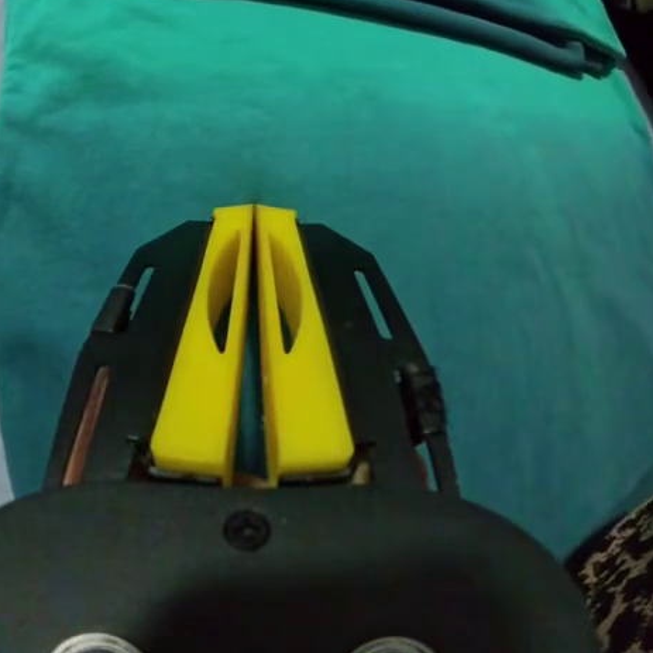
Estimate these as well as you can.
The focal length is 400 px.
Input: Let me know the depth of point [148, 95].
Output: I'd estimate 16.6 cm.
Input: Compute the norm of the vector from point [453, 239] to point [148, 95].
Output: I'd say 19.7 cm.
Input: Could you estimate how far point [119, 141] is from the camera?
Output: About 15.9 cm.
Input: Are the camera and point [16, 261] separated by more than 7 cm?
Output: yes
